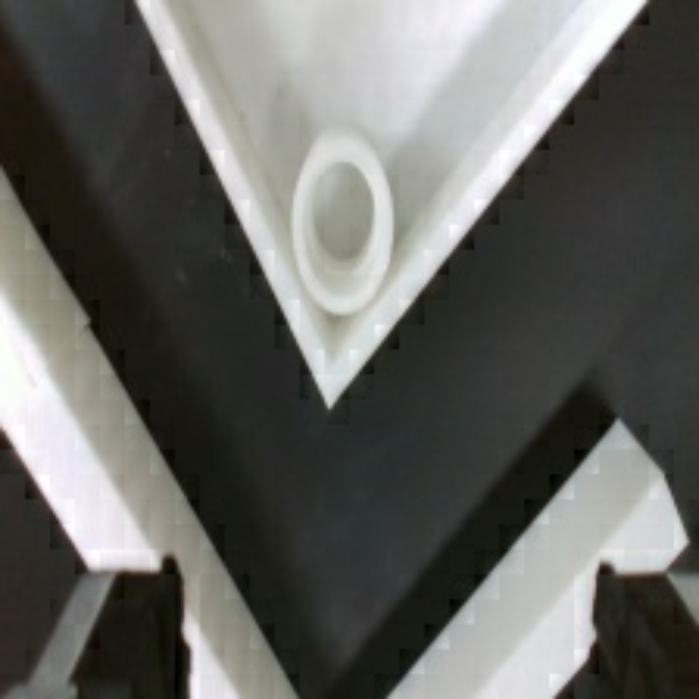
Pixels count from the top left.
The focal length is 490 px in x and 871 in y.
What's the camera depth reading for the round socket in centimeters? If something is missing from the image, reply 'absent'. 16.9 cm
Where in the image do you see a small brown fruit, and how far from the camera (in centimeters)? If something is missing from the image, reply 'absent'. absent
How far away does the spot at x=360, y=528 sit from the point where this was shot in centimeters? 20.3 cm
